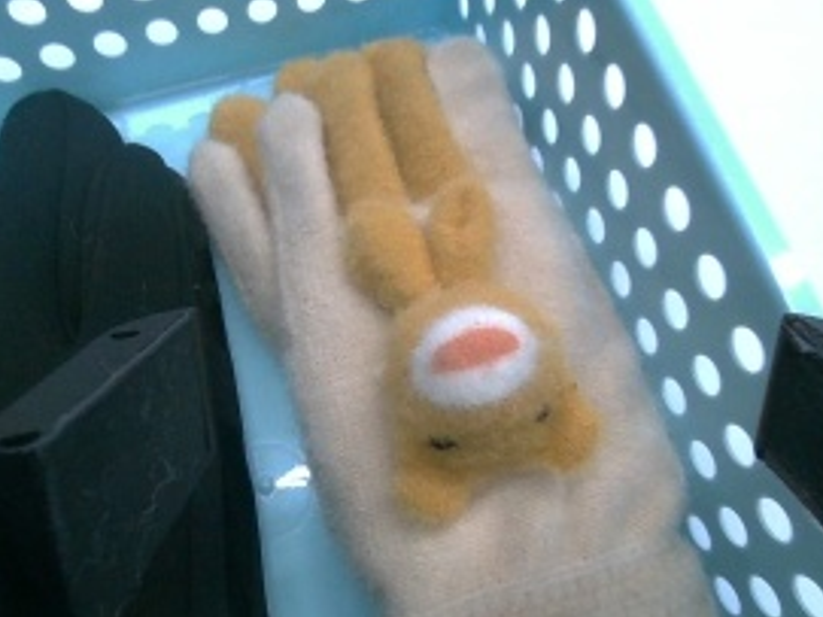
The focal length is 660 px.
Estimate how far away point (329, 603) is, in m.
0.16
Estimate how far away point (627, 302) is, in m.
0.15
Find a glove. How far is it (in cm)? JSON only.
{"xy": [539, 585], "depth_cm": 12.7}
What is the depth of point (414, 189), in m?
0.16
